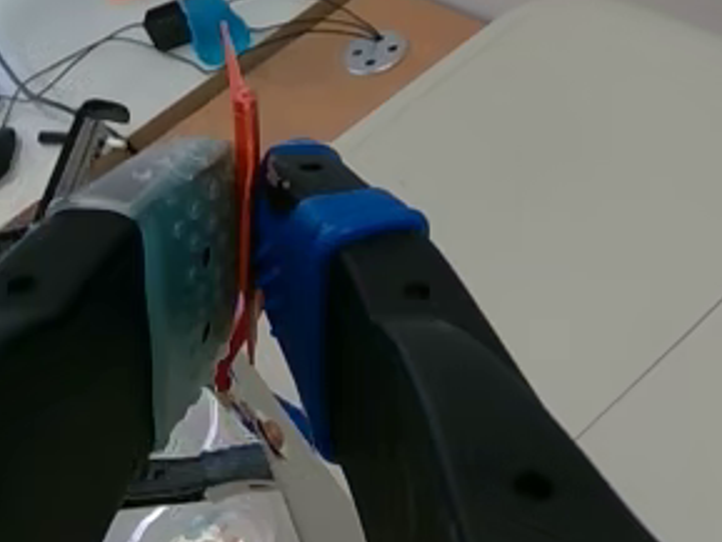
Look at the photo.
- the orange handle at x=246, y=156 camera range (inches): 5.0
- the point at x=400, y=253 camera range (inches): 4.0
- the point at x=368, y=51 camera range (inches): 42.6
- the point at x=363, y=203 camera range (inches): 4.2
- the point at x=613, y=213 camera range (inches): 20.9
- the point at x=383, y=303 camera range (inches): 3.6
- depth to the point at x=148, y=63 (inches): 47.1
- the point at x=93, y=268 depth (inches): 3.7
